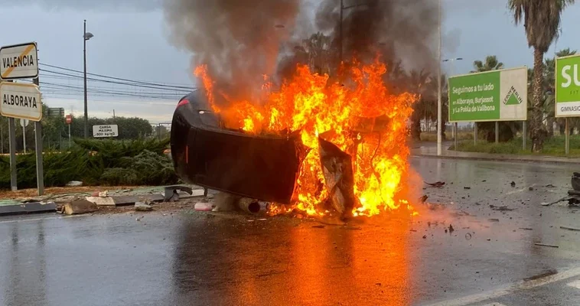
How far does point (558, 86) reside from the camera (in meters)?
24.7

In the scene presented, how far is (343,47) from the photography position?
8.24 metres

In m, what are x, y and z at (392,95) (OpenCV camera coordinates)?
(1.69, -0.96, 8.22)

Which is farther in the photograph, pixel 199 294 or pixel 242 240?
pixel 242 240

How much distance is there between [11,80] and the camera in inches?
470

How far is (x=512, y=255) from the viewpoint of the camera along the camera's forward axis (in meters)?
5.50

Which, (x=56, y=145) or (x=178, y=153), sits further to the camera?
(x=56, y=145)

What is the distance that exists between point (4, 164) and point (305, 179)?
8.68 m

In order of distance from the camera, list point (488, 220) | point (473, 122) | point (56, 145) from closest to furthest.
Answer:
point (488, 220) < point (56, 145) < point (473, 122)

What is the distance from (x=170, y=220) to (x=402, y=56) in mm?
4733

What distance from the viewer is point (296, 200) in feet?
24.6

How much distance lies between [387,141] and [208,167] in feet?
9.50

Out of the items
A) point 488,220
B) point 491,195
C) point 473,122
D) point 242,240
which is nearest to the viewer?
point 242,240

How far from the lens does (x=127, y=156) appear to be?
14023 millimetres

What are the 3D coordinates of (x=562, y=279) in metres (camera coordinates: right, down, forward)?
(2.52, 1.17, 4.58)

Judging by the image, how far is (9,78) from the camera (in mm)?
11625

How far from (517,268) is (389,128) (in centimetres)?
345

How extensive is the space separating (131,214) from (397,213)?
448 cm

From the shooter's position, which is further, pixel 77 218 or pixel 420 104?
pixel 420 104

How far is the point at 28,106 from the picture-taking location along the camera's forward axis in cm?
1125

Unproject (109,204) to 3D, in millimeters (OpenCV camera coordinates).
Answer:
(-3372, 967, 9273)

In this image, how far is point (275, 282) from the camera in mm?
4574

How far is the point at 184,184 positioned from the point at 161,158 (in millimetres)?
1388
